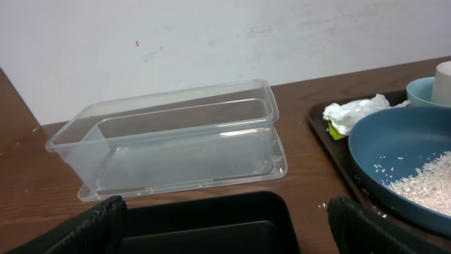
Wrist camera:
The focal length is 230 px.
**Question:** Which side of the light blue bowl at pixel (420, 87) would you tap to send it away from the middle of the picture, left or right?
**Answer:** left

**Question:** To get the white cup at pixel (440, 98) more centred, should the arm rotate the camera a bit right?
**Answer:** yes

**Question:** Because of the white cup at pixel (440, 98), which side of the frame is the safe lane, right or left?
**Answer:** left

